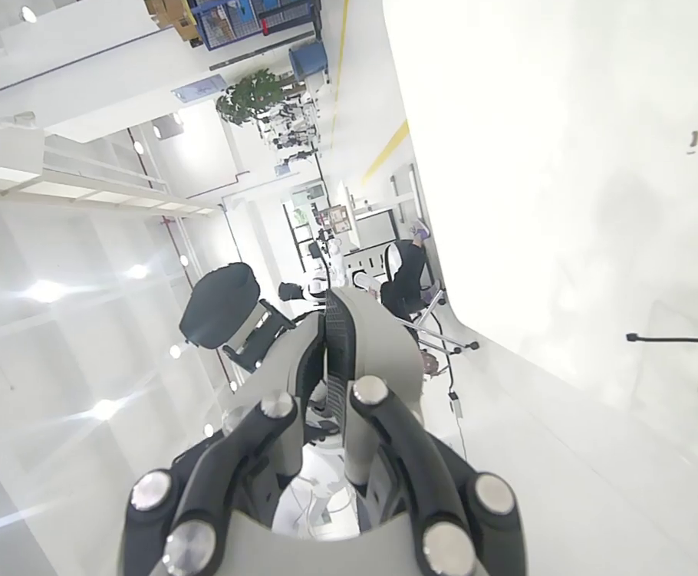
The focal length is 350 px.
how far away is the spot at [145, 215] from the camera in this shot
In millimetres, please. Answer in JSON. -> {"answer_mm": 6519}
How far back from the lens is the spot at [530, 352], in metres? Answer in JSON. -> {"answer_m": 0.433}
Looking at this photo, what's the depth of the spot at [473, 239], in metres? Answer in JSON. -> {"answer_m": 0.507}
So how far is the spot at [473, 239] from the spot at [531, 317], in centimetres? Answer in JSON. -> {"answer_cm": 14.5}
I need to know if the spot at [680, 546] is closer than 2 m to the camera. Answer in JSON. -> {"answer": true}
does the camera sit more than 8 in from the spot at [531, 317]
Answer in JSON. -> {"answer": true}
